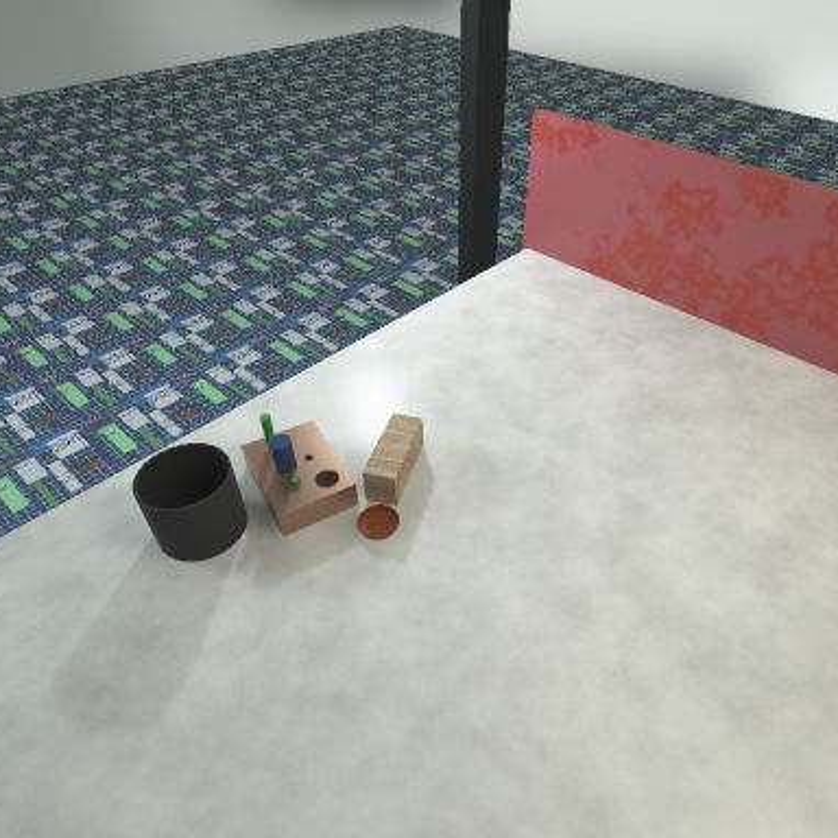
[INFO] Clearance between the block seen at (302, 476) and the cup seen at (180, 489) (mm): 23
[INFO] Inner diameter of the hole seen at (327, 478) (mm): 29
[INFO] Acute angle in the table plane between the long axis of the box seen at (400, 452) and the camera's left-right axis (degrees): 73
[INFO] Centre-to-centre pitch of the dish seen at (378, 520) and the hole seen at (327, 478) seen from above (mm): 73
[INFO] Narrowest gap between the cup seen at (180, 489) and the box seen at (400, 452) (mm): 137
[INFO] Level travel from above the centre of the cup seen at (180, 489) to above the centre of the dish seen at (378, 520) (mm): 202
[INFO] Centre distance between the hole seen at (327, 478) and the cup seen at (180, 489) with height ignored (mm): 147
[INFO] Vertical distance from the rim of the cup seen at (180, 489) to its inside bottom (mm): 84
